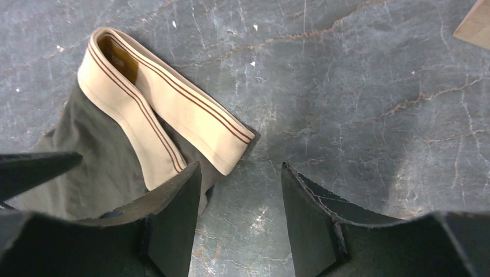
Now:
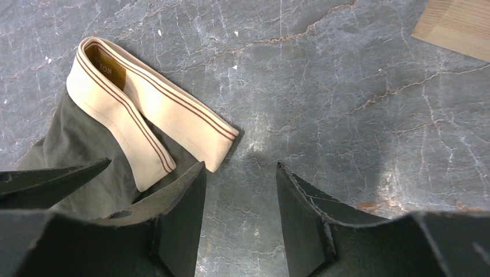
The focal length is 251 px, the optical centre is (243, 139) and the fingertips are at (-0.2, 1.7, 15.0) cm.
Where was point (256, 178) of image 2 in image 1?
[271, 181]
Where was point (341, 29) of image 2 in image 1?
[372, 26]
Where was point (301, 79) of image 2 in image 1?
[325, 79]
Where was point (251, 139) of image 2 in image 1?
[267, 141]
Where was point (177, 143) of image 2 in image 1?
[188, 142]
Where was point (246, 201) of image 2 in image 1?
[259, 205]
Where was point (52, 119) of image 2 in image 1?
[63, 111]
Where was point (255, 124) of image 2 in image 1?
[272, 125]
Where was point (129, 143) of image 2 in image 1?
[139, 140]
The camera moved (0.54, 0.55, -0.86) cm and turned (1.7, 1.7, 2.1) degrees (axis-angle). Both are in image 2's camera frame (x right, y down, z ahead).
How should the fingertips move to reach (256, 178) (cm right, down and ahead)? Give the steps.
In image 1: (271, 181)
Lens distortion: small
With the camera's turn undone = (271, 181) rotated by (-1.7, -1.7, -2.1) degrees = (265, 188)
Shift in y = 188 - 178 = 10 px
Pixels from centre = 188 - 139 = 49 px
Depth = (focal length * move down - pixels from centre * move ahead) / shift = (251 * 0.55 - 49 * (-0.86)) / 10 = (138.05 - (-42.14)) / 10 = 180.19 / 10 = 18.0 cm
Right of the camera = (x - centre x) * depth / focal length = (256 - 243) * 18.0 / 251 = 0.9 cm
Down from the camera = (y - centre y) * depth / focal length = (178 - 139) * 18.0 / 251 = 2.8 cm
From the fingertips = (right, down, depth) - fingertips = (0.9, 2.8, 18.0) - (-0.2, 1.7, 15.0) = (1.1, 1.1, 3.0) cm
Would closing now pinch that exact spot? no
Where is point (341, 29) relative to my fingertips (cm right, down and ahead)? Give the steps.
In image 1: (372, 26)
Lens distortion: small
With the camera's turn undone = (372, 26) rotated by (-1.7, -1.7, -2.1) degrees = (357, 32)
Shift in x = 357 - 341 = 16 px
Pixels from centre = 357 - 243 = 114 px
Depth = (focal length * move right - pixels from centre * move ahead) / shift = (251 * 0.54 - 114 * (-0.86)) / 16 = (135.54 - (-98.04)) / 16 = 233.58 / 16 = 14.6 cm
Right of the camera = (x - centre x) * depth / focal length = (341 - 243) * 14.6 / 251 = 5.7 cm
Down from the camera = (y - centre y) * depth / focal length = (29 - 139) * 14.6 / 251 = -6.4 cm
From the fingertips = (right, down, depth) - fingertips = (5.7, -6.4, 14.6) - (-0.2, 1.7, 15.0) = (5.9, -8.1, -0.4) cm
Would closing now pinch that exact spot? no
